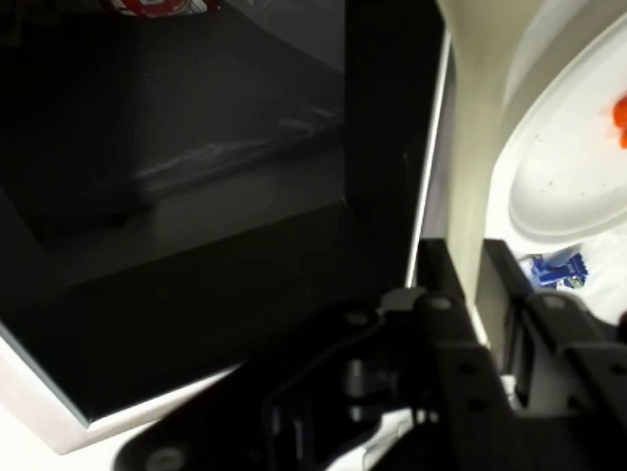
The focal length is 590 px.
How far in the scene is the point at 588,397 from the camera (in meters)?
0.091

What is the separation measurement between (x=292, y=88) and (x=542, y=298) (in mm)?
346

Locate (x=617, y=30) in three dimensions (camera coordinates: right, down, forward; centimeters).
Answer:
(9.4, -6.3, 17.4)

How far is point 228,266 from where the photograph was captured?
0.304 metres

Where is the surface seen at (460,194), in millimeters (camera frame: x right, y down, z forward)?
(40, -11, 158)

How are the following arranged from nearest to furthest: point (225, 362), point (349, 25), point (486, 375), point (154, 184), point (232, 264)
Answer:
1. point (486, 375)
2. point (349, 25)
3. point (225, 362)
4. point (232, 264)
5. point (154, 184)

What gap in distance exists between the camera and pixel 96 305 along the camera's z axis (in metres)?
0.292

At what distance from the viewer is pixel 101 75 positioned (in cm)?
43.8

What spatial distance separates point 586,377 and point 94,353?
23.3 centimetres

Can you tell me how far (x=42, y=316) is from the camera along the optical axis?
243mm

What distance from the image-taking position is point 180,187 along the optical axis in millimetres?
434

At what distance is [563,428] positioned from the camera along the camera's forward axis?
9.1 cm

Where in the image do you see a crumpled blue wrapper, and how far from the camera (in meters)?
[563,272], 0.307 meters

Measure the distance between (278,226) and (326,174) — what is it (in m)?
0.139

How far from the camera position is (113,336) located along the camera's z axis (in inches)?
11.07

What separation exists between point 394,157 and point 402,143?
0.013 meters

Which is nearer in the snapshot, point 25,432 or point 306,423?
point 306,423

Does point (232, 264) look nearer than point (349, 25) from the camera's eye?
No
